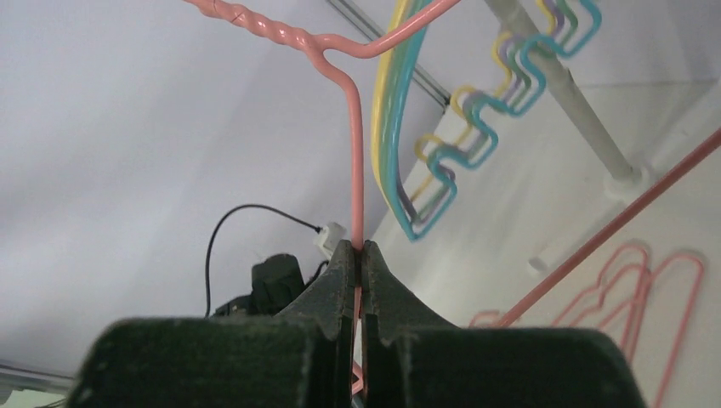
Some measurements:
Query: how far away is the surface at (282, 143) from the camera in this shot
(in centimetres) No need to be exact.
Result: 88 cm.
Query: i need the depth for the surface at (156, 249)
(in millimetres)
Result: 810 mm.
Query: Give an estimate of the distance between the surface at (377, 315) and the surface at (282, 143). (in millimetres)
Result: 841 mm.
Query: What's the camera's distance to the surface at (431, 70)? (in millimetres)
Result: 947 mm.
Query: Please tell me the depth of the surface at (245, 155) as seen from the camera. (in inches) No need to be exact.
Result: 33 in.
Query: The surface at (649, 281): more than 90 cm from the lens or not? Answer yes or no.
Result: No.
